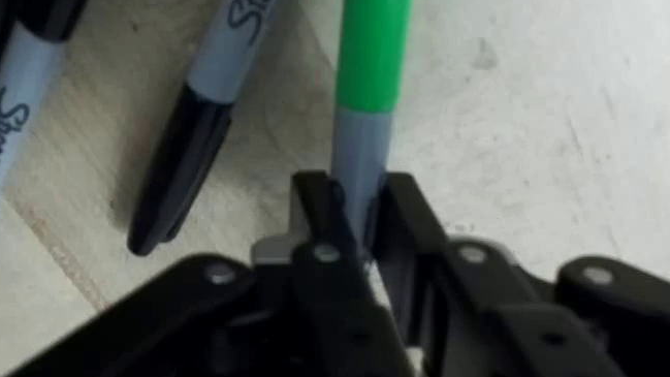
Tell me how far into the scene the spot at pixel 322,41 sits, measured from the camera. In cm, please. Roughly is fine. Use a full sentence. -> The spot at pixel 322,41 sits 17 cm from the camera.
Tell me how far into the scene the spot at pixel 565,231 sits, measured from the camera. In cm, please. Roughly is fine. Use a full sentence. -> The distance from the camera to the spot at pixel 565,231 is 21 cm.
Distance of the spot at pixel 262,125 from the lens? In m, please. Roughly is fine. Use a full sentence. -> Along the camera's viewing axis, the spot at pixel 262,125 is 0.18 m out.
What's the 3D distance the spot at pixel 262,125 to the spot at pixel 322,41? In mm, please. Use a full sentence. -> Taking depth into account, the spot at pixel 262,125 and the spot at pixel 322,41 are 26 mm apart.
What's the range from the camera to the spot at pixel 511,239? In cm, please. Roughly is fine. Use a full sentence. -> Seen from the camera, the spot at pixel 511,239 lies at a depth of 21 cm.
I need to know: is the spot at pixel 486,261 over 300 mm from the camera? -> no
